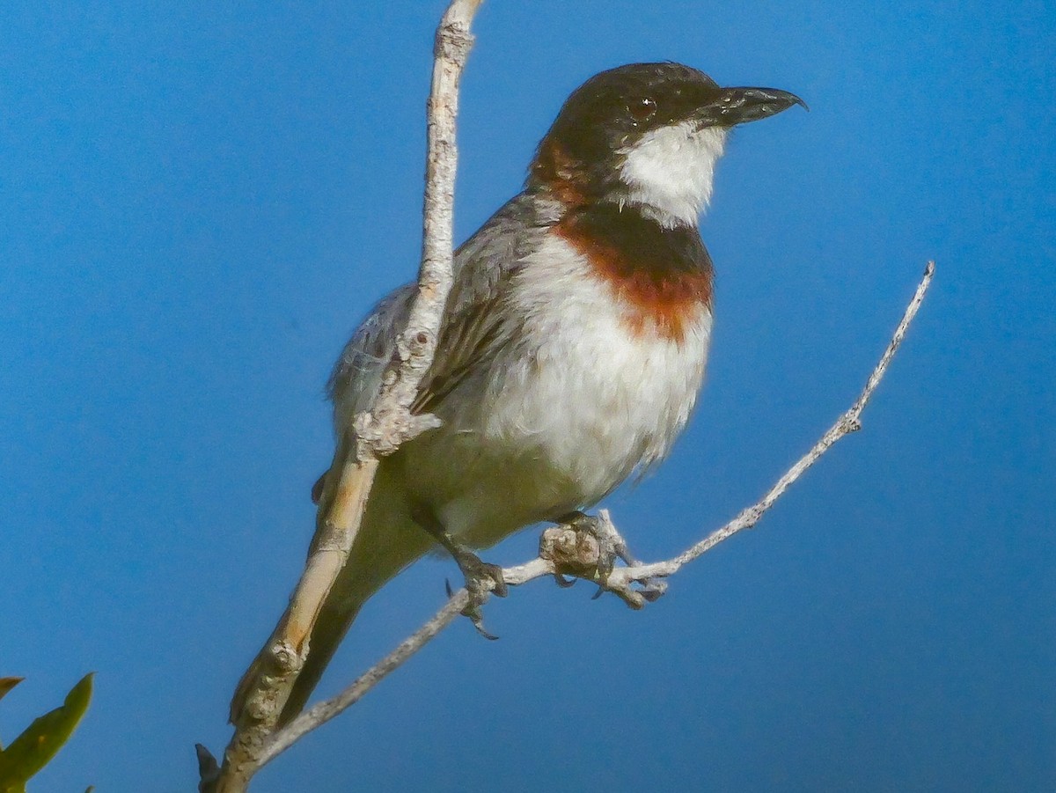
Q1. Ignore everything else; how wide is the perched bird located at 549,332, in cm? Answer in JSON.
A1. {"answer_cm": 5.3}

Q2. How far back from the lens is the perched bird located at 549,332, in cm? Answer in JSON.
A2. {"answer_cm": 31.8}

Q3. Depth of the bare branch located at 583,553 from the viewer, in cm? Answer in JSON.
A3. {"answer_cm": 30.4}

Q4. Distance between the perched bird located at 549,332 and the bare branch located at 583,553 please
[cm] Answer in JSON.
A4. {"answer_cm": 4.2}

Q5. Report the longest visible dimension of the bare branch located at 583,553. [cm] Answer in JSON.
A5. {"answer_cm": 14.3}

